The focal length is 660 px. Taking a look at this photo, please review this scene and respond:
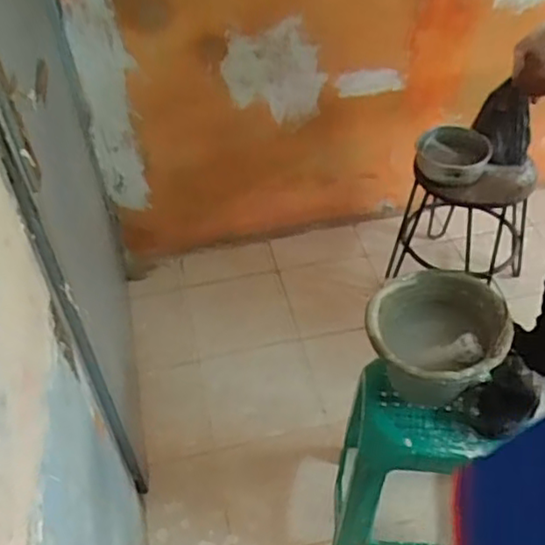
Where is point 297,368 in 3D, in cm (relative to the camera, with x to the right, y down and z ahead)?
(7.3, 27.9, 189.9)

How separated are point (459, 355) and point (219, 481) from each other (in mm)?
753

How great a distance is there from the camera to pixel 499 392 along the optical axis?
1128 millimetres

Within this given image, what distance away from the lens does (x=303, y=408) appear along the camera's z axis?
5.816ft

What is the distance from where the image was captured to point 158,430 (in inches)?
66.06

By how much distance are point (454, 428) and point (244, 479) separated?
2.259 ft

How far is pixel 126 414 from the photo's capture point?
1644mm

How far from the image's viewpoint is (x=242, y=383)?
182.1cm

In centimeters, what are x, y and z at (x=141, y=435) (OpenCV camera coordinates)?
(-32.8, 41.1, 165.9)

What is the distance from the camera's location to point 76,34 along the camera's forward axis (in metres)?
1.790

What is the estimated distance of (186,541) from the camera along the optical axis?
1530 millimetres

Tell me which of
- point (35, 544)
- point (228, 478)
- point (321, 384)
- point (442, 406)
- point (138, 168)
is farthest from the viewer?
point (138, 168)

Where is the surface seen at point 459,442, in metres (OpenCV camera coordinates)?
(0.327, 0.298, 1.124)

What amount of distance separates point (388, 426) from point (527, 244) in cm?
118.1

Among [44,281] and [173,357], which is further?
[173,357]

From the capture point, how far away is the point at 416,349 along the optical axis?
1.219 metres

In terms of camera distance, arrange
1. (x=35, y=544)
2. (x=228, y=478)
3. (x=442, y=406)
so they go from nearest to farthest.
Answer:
(x=35, y=544), (x=442, y=406), (x=228, y=478)

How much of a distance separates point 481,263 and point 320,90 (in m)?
0.831

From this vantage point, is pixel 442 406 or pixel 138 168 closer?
pixel 442 406

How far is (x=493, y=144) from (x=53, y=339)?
1295 millimetres

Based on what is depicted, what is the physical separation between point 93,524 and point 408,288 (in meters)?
0.675

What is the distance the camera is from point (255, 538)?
155.6cm

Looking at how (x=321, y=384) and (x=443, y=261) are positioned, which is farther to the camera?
(x=443, y=261)
